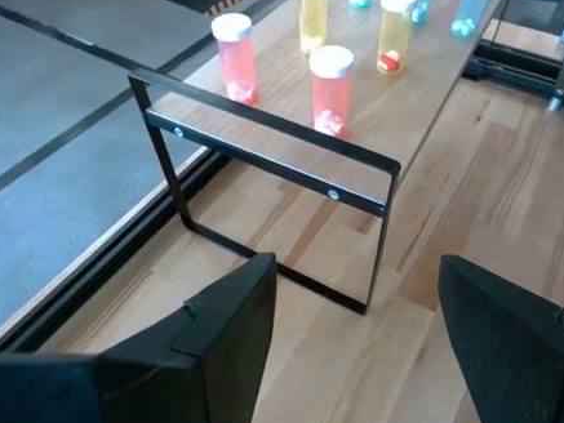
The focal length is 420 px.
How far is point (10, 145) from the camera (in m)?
1.653
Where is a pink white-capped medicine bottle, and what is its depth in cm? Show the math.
Position in the image: (231, 29)
Edge pixels: (219, 60), (253, 57)
Span in pixels = √((253 - 219)² + (60 - 57)²) = 34 px
Real span ≈ 2.4 cm
Depth = focal length · real span / span in pixels = 420 · 2.4 / 34 = 29.6 cm
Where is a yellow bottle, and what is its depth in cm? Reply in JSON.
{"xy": [315, 16], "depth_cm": 34.9}
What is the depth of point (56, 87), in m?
1.896
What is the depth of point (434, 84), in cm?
33.9
